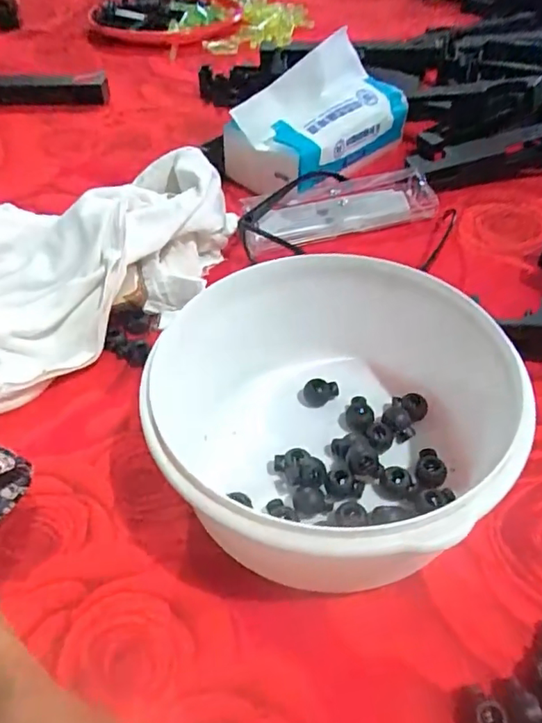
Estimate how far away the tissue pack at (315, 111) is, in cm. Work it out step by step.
Opposite edges: (238, 184), (378, 80)
Physical size: about 15.9 cm
Apparent size = sqrt((378 - 238)^2 + (184 - 80)^2) = 174 px
Focal length: about 550 px
Distance from the camera = focal length * physical size / apparent size = 550 * 15.9 / 174 = 50.3 cm
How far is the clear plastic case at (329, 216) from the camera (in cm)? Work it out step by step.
Opposite edges: (244, 232), (428, 184)
Physical size: about 15.6 cm
Apparent size = sqrt((428 - 244)^2 + (232 - 184)^2) = 190 px
Distance from the camera = focal length * physical size / apparent size = 550 * 15.6 / 190 = 45.2 cm
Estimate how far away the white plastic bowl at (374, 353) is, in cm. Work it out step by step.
Opposite edges: (139, 418), (536, 418)
Physical size: about 19.3 cm
Apparent size = 536 - 139 = 397 px
Distance from the camera = focal length * physical size / apparent size = 550 * 19.3 / 397 = 26.7 cm
